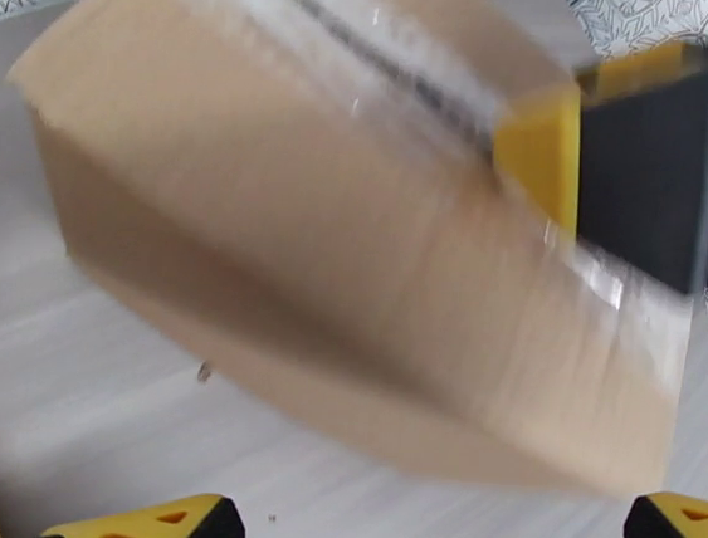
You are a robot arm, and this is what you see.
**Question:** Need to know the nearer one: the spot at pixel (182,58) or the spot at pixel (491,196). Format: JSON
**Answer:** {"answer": "spot at pixel (182,58)"}

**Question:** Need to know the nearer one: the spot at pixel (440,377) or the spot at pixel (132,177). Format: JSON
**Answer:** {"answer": "spot at pixel (132,177)"}

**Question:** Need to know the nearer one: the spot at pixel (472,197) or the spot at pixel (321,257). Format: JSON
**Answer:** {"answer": "spot at pixel (321,257)"}

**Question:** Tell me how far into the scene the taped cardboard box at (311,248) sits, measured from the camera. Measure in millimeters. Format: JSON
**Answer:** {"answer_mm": 118}

